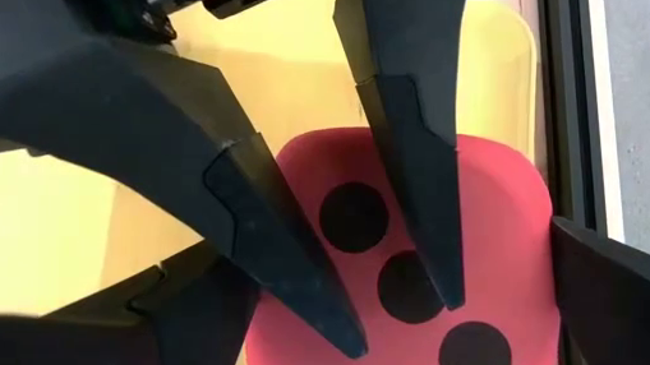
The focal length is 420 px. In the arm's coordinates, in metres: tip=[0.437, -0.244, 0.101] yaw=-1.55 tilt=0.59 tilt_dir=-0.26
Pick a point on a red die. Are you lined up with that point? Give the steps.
Red die: at (493, 223)
Going straight down, the gripper lands at: (407, 231)
Error right in the picture ≈ 0.017 m
Error up in the picture ≈ 0.002 m
Picture right, in the arm's axes = (cos(yaw), sin(yaw)) = (cos(-1.55), sin(-1.55)) = (0.021, -1.000)
Picture up, in the arm's axes = (-sin(yaw), cos(yaw)) = (1.000, 0.021)
Move = error right × picture right + error up × picture up = 0.017 × (0.021, -1.000) + 0.002 × (1.000, 0.021) = (0.002, -0.017) m
Goal = tip + move = (0.437, -0.244) + (0.002, -0.017) = (0.439, -0.261) m
Distance to move = √(0.002² + (-0.017)²) = 0.017 m
Lined up (within 0.02 m)? 0.017 < 0.02, so yes
